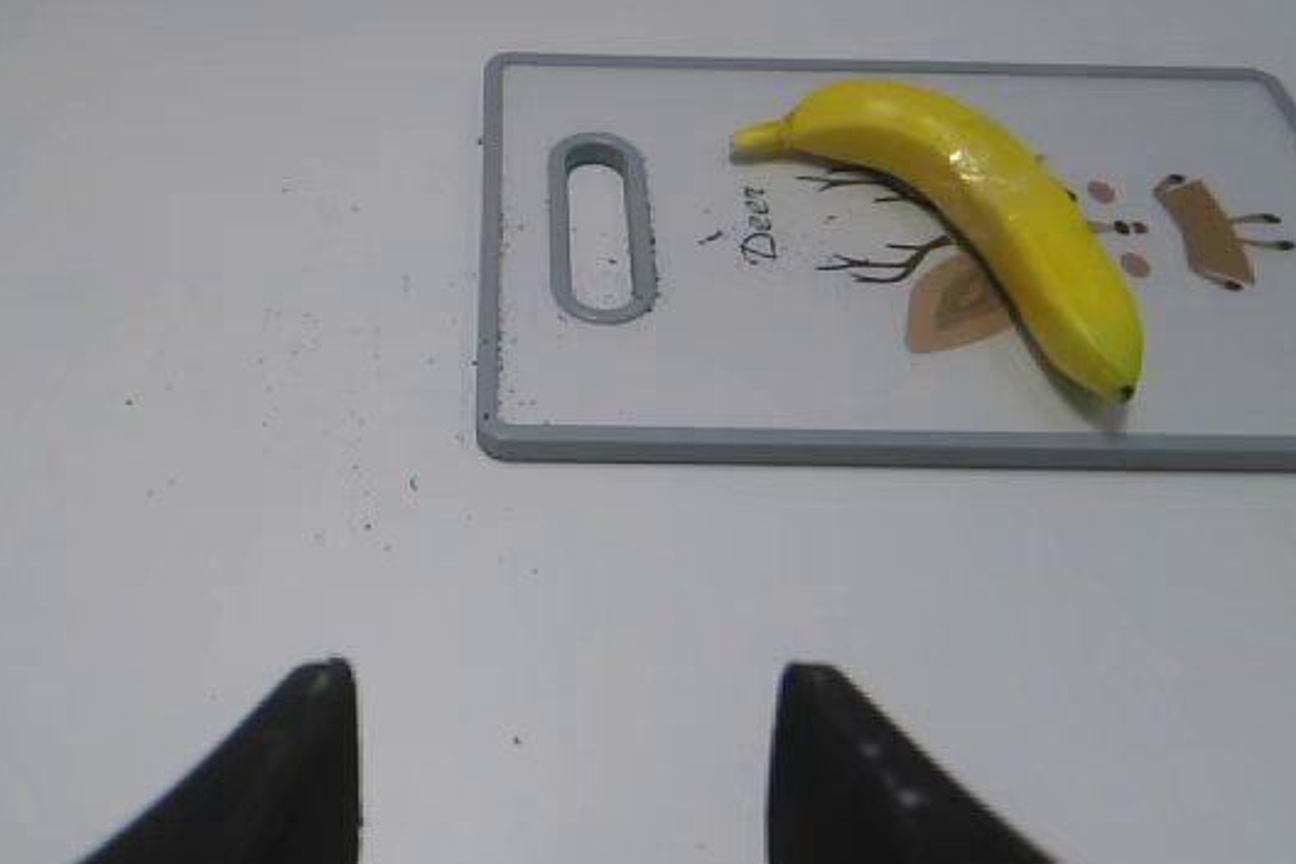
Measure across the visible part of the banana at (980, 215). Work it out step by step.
Actual size ≈ 16.1 cm
Edges: (806, 100), (1139, 321)
Size in the image = √((1139 − 806)² + (321 − 100)²) = 400 px
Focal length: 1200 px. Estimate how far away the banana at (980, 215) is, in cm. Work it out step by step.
Distance = focal length × actual size ÷ size in the image = 1200 × 16.1 ÷ 400 = 48.3 cm
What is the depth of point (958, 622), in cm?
37.7
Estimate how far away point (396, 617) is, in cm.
37.8
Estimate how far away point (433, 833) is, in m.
0.336
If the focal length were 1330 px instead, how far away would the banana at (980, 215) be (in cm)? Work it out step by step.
Distance = focal length × actual size ÷ size in the image = 1330 × 16.1 ÷ 400 = 53.5 cm
